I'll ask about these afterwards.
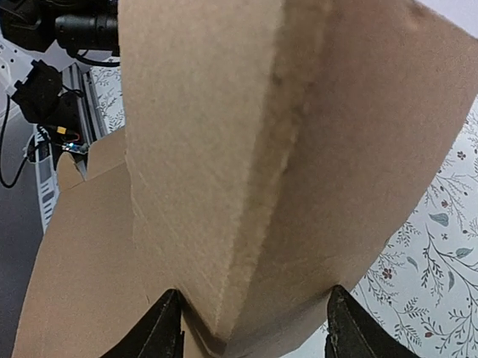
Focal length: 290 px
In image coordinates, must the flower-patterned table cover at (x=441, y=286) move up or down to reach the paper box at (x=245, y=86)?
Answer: up
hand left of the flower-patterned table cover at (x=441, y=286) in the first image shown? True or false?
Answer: true
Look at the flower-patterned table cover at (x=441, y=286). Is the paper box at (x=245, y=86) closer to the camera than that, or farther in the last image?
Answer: closer
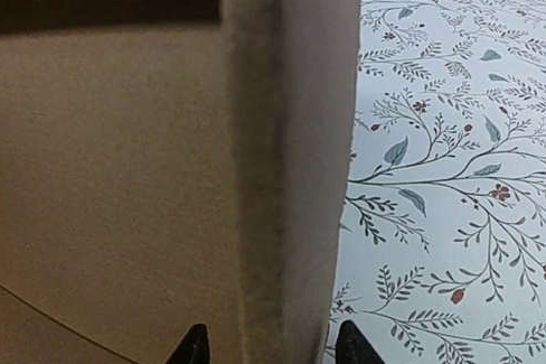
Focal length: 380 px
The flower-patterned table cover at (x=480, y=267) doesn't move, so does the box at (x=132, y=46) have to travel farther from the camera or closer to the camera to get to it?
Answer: farther
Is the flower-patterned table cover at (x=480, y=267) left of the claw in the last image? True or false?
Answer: false
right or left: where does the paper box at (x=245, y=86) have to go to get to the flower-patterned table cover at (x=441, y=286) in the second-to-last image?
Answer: right
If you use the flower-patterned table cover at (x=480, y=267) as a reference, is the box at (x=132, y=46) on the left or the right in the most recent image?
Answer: left
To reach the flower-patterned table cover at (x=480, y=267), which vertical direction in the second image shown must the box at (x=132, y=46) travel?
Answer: down
